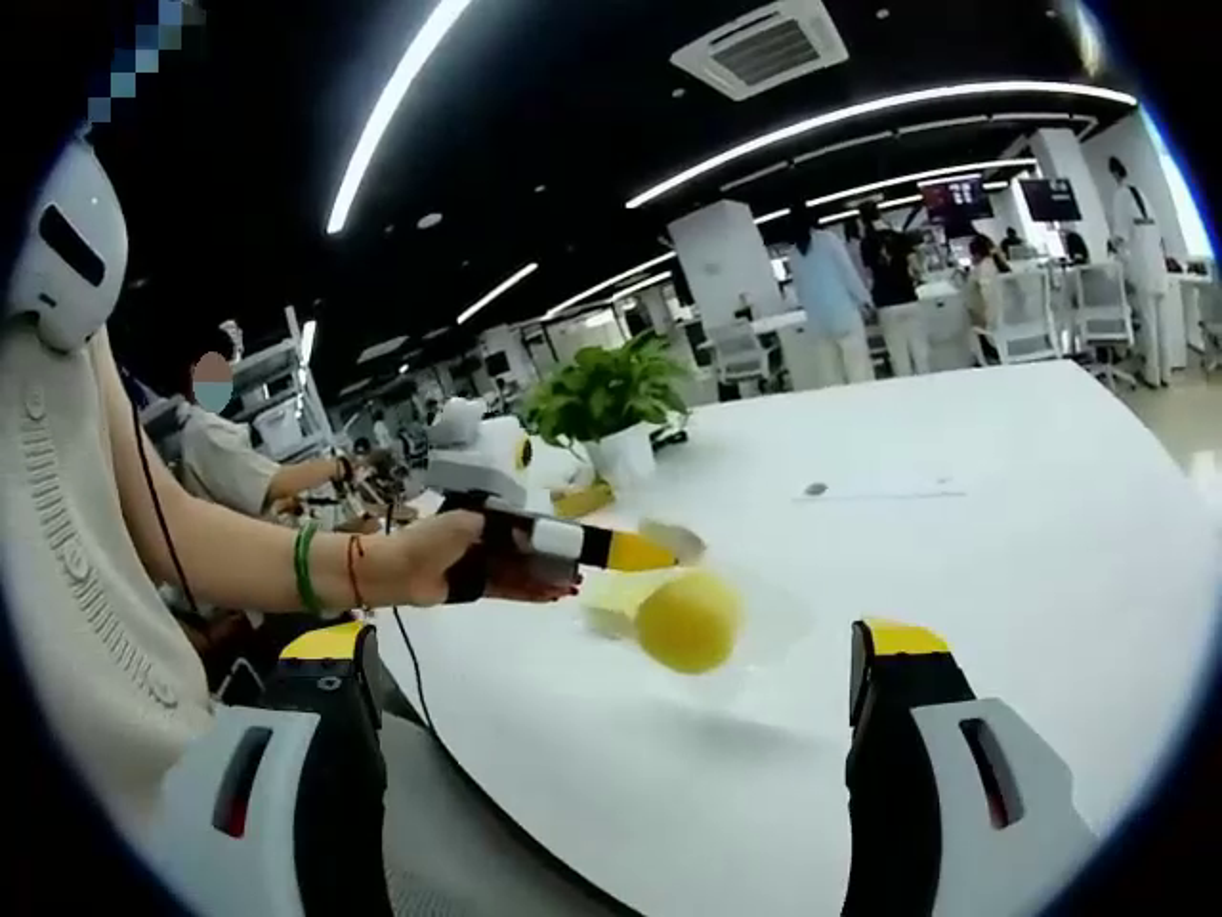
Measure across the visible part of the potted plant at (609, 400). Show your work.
True size ≈ 30.3 cm
Endpoints: (583, 444), (652, 332)
Apparent size = √((652 - 583)² + (444 - 332)²) = 132 px
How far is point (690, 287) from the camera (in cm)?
533.8
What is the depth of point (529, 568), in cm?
27.9
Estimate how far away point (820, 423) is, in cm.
84.3
